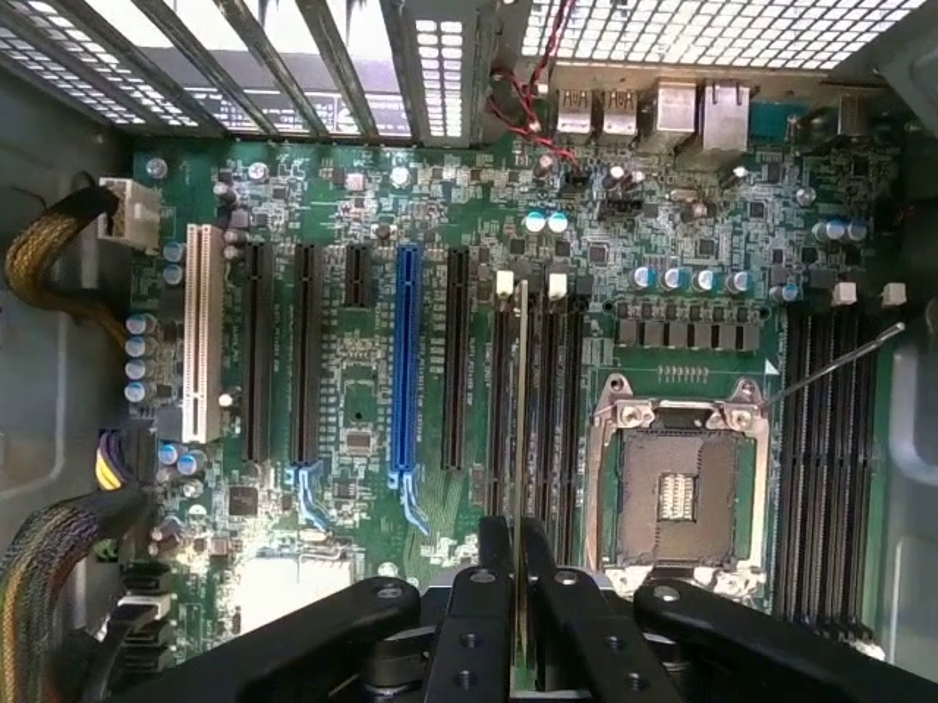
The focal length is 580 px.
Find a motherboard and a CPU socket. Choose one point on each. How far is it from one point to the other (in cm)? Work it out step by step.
Motherboard: pixel (353, 425), depth ≈ 24.1 cm
CPU socket: pixel (682, 485), depth ≈ 24.2 cm
Offset across the image ≈ 14.0 cm
Depth offset = 24.2 - 24.1 = 0.1 cm
Total distance = √(offset across the image² + depth offset²) = √(14.0² + 0.1²) = 14.0 cm
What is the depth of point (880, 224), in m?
0.243
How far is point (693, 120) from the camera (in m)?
0.215
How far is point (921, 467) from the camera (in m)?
0.232
